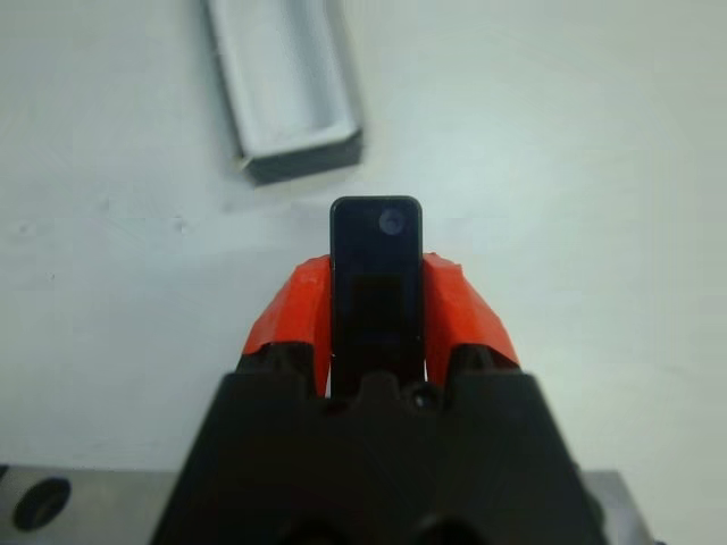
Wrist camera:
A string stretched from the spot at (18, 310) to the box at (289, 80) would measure 5.5 inches.
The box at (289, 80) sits 5.5 inches from the camera.
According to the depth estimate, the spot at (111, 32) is 5.3 inches from the camera.
